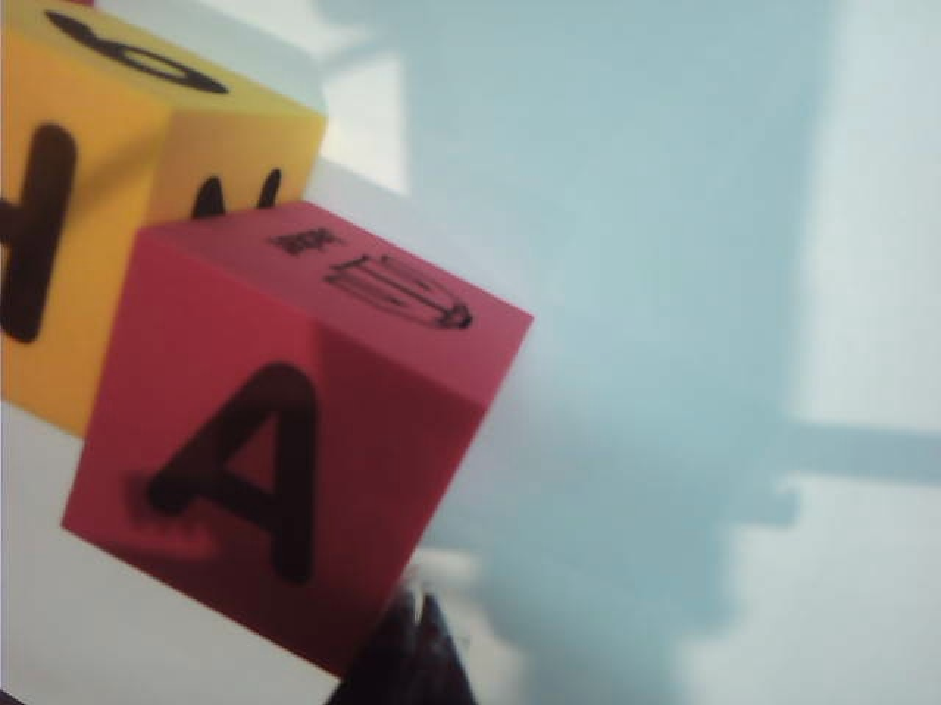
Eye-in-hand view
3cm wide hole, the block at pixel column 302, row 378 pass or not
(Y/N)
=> N
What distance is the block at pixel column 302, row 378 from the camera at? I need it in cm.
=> 8.8cm
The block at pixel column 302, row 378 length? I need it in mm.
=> 69mm
